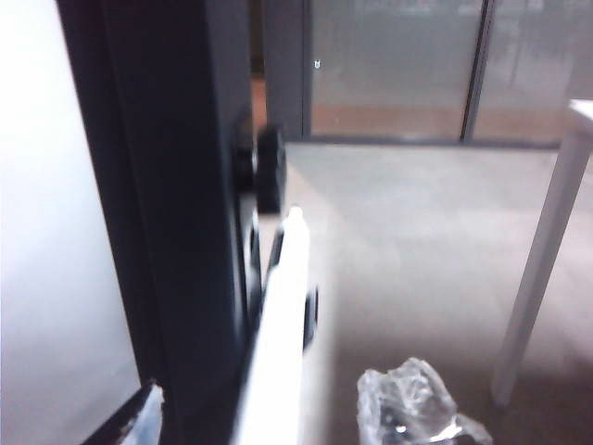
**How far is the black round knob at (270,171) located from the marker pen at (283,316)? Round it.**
Close to 0.05 metres.

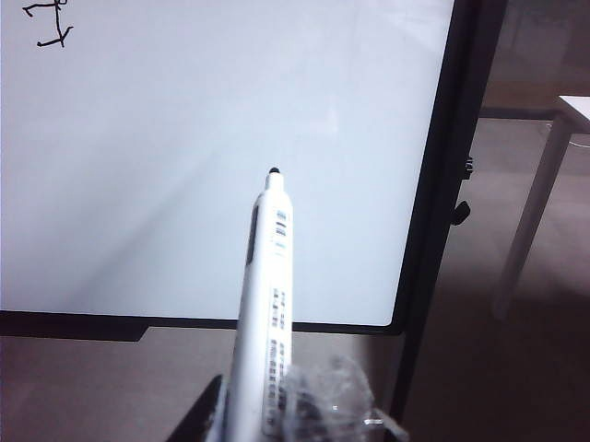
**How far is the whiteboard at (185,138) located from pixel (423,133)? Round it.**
Close to 0.22 metres.

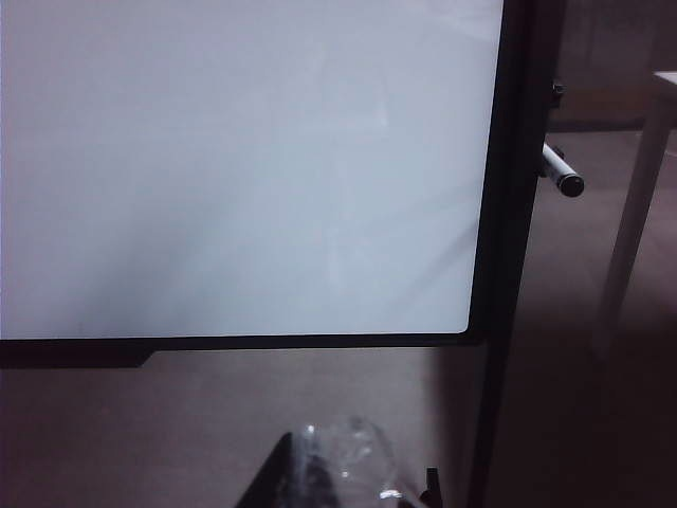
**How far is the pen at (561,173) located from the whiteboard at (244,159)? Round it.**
Close to 0.23 metres.

